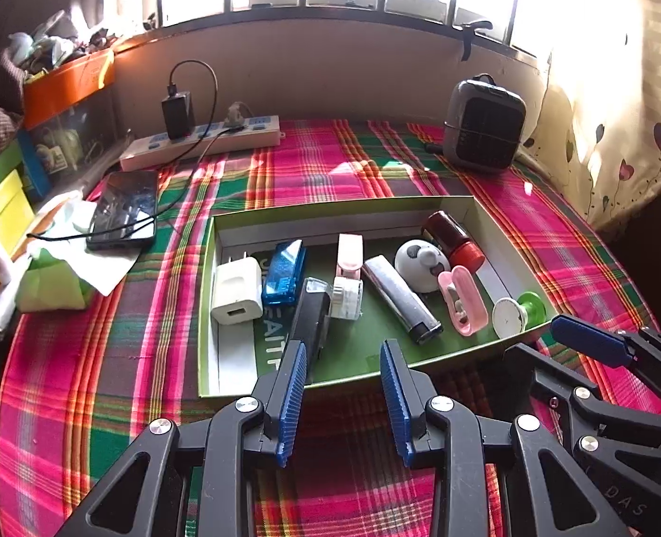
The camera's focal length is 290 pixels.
How far from the camera would you say the spot at pixel <385, 56> is in cm? Round it.
42 centimeters

From the camera, how far is the spot at pixel <509, 121> in cm? Round it.
31 centimeters

What depth would a depth sensor at the camera report for the spot at pixel <460, 157> in cm? Round it.
36 centimeters

does the spot at pixel <247, 186> sit further than 13 centimeters away from the lens
Return a boolean.
true

Does the spot at pixel <404, 174> appear closer to the camera than the spot at pixel <192, 322> in this picture? Return a boolean.
false

Estimate depth: the spot at pixel <300, 223>. In cm, please. Round it.
24 centimeters

